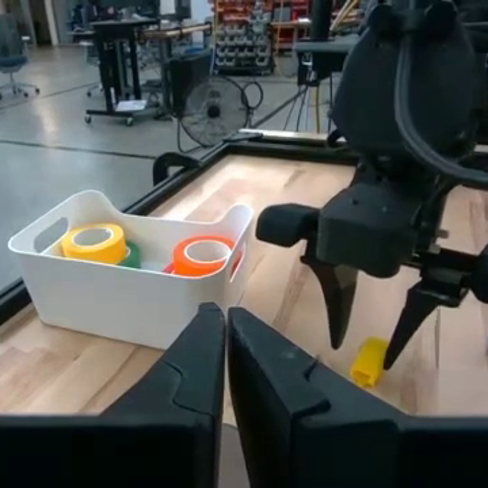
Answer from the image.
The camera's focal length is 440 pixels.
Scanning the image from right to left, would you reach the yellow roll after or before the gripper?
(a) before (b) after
b
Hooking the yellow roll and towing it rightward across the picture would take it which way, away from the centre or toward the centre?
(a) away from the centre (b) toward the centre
b
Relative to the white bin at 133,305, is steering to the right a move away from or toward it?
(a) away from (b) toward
a
